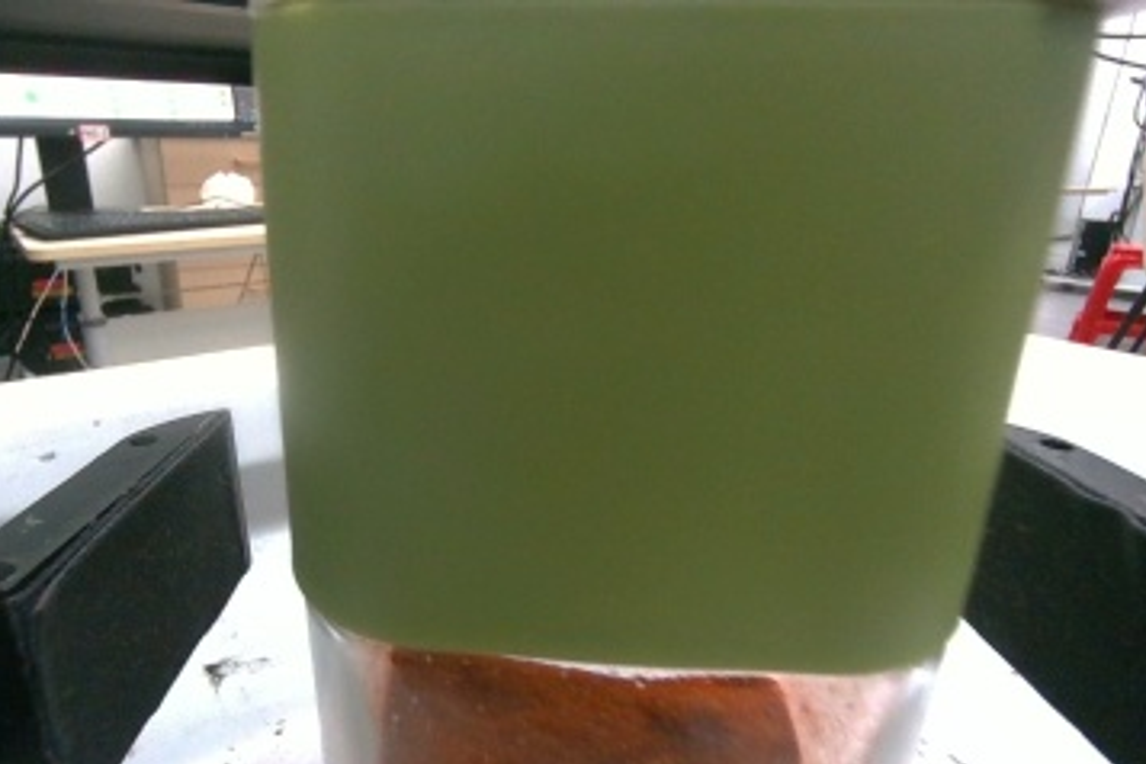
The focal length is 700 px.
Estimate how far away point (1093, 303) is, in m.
3.088
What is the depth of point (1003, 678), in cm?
15.4
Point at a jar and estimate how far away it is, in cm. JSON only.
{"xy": [666, 322], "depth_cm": 4.4}
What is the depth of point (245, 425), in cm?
28.8
